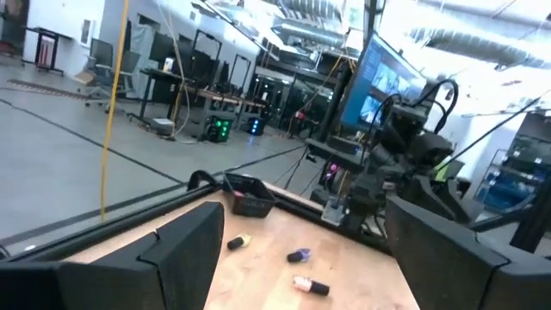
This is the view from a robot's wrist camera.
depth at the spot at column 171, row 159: 3.46m
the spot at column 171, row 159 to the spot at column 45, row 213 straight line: 1.76m
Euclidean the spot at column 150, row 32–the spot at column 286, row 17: 2.50m
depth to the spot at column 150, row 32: 4.95m
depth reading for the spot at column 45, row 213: 1.73m
